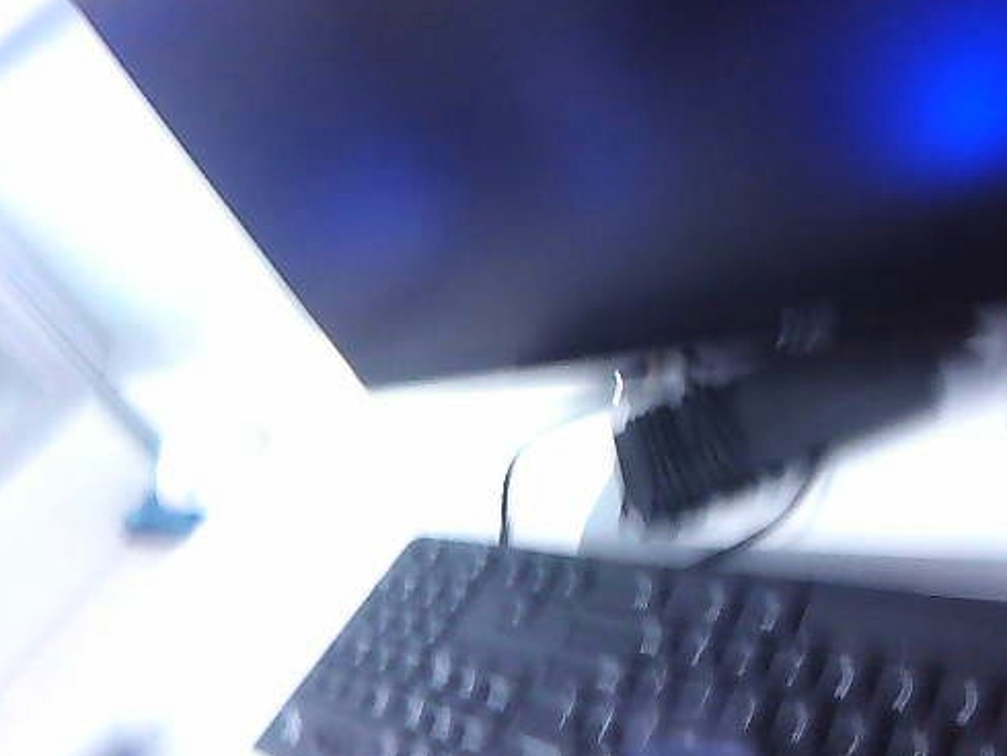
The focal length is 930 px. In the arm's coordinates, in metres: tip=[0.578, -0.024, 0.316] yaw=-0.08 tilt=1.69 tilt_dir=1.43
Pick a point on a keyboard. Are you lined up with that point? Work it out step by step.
Keyboard: pixel (506, 689)
Going straight down, the gripper lands: below the picture
Error right in the picture ≈ -0.102 m
Error up in the picture ≈ 0.222 m
Picture right, in the arm's axes = (cos(yaw), sin(yaw)) = (cos(-0.08), sin(-0.08)) = (0.997, -0.080)
Picture up, in the arm's axes = (-sin(yaw), cos(yaw)) = (0.080, 0.997)
Move = error right * picture right + error up * picture up = -0.102 * (0.997, -0.080) + 0.222 * (0.080, 0.997) = (-0.084, 0.229) m
New position = tip + move = (0.578, -0.024) + (-0.084, 0.229) = (0.494, 0.205) m
Distance to move = sqrt((-0.084)^2 + 0.229^2) = 0.244 m
Lined up (within 0.02 m)? 0.244 >= 0.02, so no
